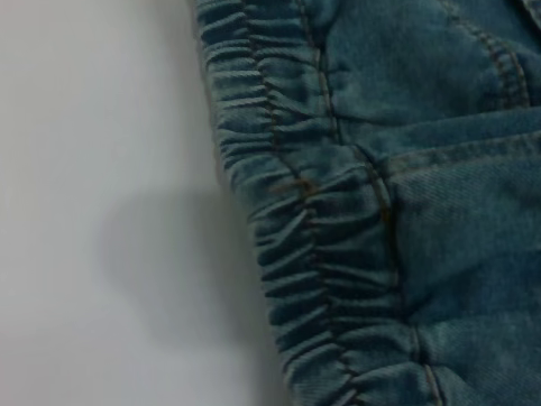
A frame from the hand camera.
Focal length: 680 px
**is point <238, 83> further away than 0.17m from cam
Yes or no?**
Yes

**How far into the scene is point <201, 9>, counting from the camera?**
In this image, the depth of point <201, 9> is roughly 0.252m.

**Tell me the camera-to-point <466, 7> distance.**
The estimated depth of point <466, 7> from the camera is 0.269m.

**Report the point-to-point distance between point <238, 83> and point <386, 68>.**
distance from point <238, 83> to point <386, 68> is roughly 0.054m

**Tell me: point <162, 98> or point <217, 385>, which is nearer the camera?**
Of point <162, 98> and point <217, 385>, nearest the camera position is point <217, 385>.

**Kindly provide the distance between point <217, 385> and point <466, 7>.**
The Euclidean distance from point <217, 385> to point <466, 7> measures 0.171m.

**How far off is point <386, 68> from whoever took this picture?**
From the viewpoint of this photo, point <386, 68> is 0.248m away.

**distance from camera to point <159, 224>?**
Looking through the camera, point <159, 224> is about 0.233m away.

